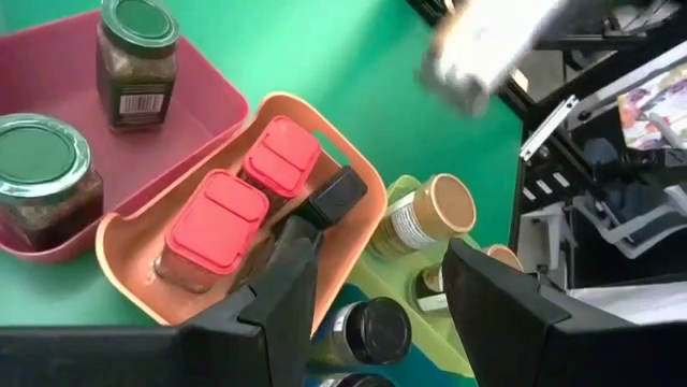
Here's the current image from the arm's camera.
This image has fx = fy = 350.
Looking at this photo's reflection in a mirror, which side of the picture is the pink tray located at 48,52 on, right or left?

right

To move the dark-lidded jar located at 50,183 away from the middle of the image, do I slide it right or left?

left

